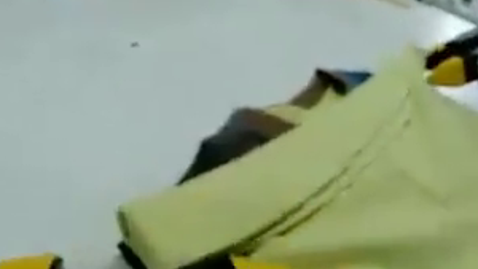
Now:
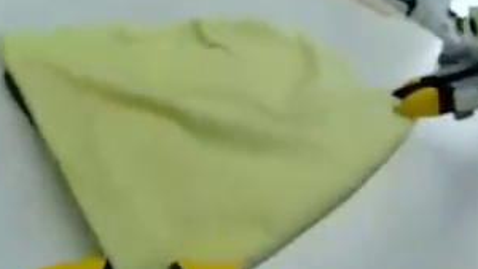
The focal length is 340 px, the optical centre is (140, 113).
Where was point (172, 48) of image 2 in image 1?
[303, 136]
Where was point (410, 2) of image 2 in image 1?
out of view
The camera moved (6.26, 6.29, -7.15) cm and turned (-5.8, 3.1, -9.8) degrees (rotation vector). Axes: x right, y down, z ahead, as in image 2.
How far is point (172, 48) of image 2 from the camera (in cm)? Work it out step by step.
Same point in image 1: (303, 136)
Lens distortion: too large to triangulate
Depth ~ 27.1 cm
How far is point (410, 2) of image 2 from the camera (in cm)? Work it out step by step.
Same point in image 1: out of view, so can't triangulate
Depth ~ 158.9 cm
